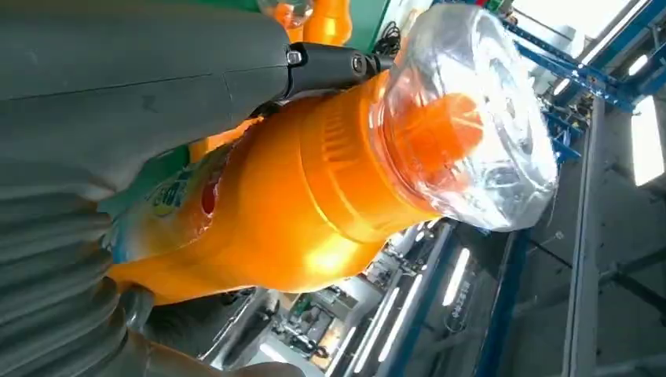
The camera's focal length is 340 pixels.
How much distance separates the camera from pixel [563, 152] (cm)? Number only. 264.1
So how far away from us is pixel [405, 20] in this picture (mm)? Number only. 1062
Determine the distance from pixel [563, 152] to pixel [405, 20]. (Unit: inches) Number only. 88.1
